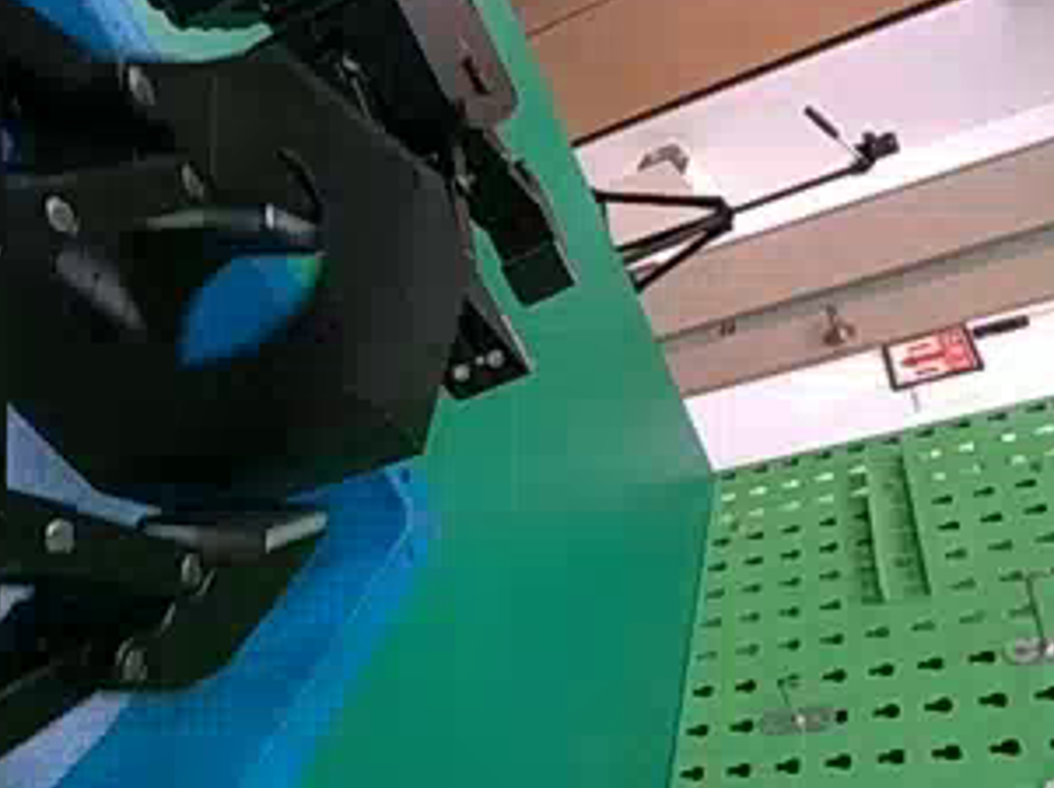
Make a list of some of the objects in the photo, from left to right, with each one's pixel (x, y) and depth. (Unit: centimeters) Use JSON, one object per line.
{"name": "metal pegboard hook", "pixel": [789, 719], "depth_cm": 77.5}
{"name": "red and white sign", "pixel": [943, 355], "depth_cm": 145.8}

